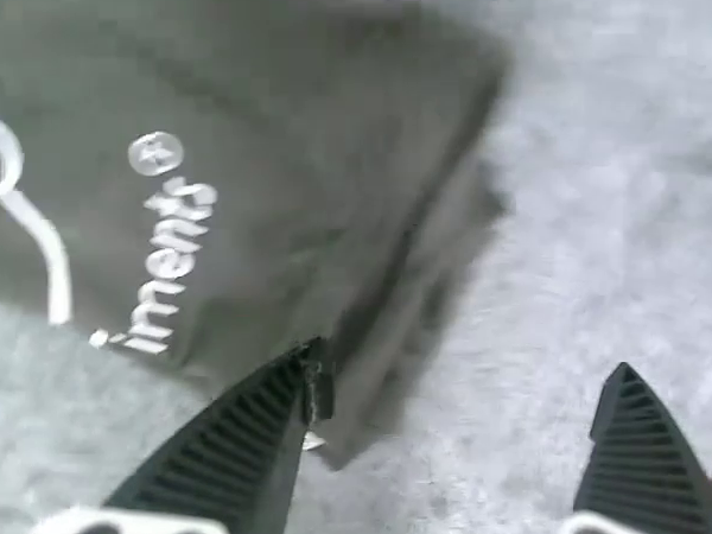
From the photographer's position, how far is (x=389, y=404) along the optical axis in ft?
0.75

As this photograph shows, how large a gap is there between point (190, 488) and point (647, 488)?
0.07m

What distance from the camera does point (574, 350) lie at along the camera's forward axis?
215 millimetres

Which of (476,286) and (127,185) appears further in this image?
(476,286)

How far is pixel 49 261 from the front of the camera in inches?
7.18

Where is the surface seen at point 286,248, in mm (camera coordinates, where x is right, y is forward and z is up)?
(-25, 193, 7)

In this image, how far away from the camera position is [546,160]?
0.19 meters

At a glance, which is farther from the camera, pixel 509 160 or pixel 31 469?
pixel 31 469

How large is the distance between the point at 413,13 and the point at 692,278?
5.60 inches

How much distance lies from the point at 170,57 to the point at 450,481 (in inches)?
8.11

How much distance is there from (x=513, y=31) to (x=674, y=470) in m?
0.14

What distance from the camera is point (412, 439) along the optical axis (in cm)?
23.5

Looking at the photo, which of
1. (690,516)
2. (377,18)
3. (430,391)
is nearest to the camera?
(690,516)

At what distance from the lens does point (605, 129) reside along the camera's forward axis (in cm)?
18.3

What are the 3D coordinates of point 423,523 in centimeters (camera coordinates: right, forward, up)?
(3.2, 25.2, -12.1)

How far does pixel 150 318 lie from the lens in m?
0.20

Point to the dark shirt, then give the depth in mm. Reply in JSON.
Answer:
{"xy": [258, 160], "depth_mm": 184}

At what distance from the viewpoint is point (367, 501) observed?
0.818 feet
